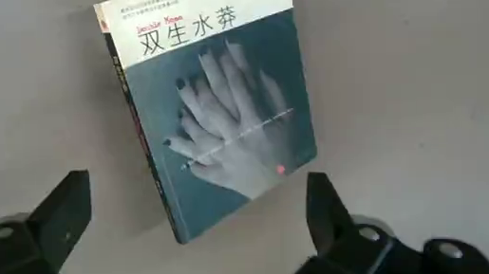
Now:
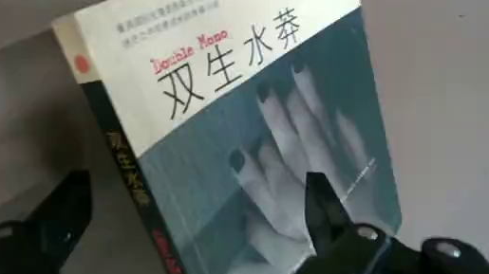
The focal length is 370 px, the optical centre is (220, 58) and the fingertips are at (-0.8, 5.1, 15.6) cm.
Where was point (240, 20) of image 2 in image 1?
[192, 11]
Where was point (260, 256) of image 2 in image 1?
[188, 135]
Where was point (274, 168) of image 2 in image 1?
[205, 93]
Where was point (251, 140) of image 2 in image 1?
[191, 74]
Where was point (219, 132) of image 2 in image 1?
[171, 66]
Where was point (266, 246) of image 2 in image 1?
[192, 131]
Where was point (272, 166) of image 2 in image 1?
[203, 91]
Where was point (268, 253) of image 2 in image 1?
[193, 135]
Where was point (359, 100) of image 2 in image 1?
[283, 67]
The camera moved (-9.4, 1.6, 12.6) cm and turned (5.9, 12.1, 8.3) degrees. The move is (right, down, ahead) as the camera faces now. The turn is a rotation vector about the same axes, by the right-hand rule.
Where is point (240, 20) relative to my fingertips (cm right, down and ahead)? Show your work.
In image 1: (192, 11)
Lens distortion: small
Corrected for the turn = (192, 11) rotated by (-5.9, -12.1, -8.3) degrees = (108, 59)
Disparity in x = 108 - 240 = -132 px
Pixels from centre = 108 - 220 = -112 px
Depth = (focal length * move right - pixels from centre * move ahead) / disparity = (370 * (-9.4) - (-112) * 12.6) / (-132) = (-3478 - (-1411.2)) / (-132) = -2066.8 / (-132) = 15.7 cm
Right of the camera = (x - centre x) * depth / focal length = (240 - 220) * 15.7 / 370 = 0.8 cm
Down from the camera = (y - centre y) * depth / focal length = (20 - 58) * 15.7 / 370 = -1.6 cm
Offset = (right, down, depth) - fingertips = (0.8, -1.6, 15.7) - (-0.8, 5.1, 15.6) = (1.6, -6.7, 0.1) cm
Between the fingers? no
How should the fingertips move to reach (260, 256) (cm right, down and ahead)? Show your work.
In image 1: (188, 135)
Lens distortion: small
Corrected for the turn = (188, 135) rotated by (-5.9, -12.1, -8.3) degrees = (120, 190)
Disparity in x = 120 - 260 = -140 px
Pixels from centre = 120 - 220 = -100 px
Depth = (focal length * move right - pixels from centre * move ahead) / disparity = (370 * (-9.4) - (-100) * 12.6) / (-140) = (-3478 - (-1260)) / (-140) = -2218 / (-140) = 15.8 cm
Right of the camera = (x - centre x) * depth / focal length = (260 - 220) * 15.8 / 370 = 1.7 cm
Down from the camera = (y - centre y) * depth / focal length = (256 - 58) * 15.8 / 370 = 8.5 cm
Offset = (right, down, depth) - fingertips = (1.7, 8.5, 15.8) - (-0.8, 5.1, 15.6) = (2.5, 3.4, 0.2) cm
Between the fingers? no
